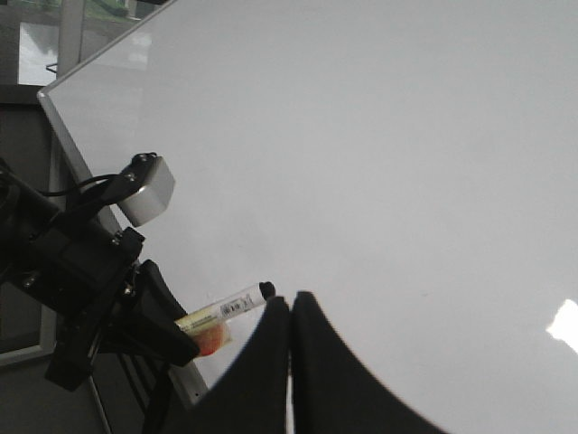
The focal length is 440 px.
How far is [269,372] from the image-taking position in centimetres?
7.6

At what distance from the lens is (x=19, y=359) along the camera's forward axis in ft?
4.05

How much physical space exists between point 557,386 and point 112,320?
1.032 ft

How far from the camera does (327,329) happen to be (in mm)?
92

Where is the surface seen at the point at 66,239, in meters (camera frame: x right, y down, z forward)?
(-0.141, 0.020, 0.277)

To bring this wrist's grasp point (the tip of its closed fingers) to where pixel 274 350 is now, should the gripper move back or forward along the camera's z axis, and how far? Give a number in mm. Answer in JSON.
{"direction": "back", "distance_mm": 33}

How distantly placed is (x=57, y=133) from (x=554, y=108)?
27.89 inches

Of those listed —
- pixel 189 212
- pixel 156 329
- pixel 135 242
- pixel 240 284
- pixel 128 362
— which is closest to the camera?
pixel 156 329

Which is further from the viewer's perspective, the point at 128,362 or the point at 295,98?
the point at 128,362

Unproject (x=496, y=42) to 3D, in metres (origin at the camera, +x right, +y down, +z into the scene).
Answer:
(0.235, -0.190, 0.516)

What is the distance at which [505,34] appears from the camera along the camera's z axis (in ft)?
1.70

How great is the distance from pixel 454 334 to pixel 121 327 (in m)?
0.26

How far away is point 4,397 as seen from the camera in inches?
46.29

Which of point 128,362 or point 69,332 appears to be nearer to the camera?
point 69,332

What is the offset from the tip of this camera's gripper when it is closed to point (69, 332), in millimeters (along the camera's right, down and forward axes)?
(-133, 42, 147)

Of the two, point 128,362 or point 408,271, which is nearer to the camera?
point 408,271

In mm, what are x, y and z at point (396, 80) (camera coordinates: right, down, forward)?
(125, -153, 538)

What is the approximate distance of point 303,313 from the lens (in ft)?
0.33

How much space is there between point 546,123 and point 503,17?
174mm

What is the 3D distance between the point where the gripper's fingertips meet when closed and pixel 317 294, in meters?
0.31

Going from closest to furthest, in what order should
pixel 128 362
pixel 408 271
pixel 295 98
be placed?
pixel 408 271 → pixel 295 98 → pixel 128 362

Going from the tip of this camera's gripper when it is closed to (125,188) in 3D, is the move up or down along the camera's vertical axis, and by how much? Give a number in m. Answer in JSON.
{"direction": "up", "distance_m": 0.043}

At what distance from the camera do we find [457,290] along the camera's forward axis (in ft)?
1.25

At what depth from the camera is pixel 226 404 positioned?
0.07 metres

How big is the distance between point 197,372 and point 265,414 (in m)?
0.38

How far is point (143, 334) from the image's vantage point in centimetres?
30.3

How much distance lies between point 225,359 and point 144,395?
275 mm
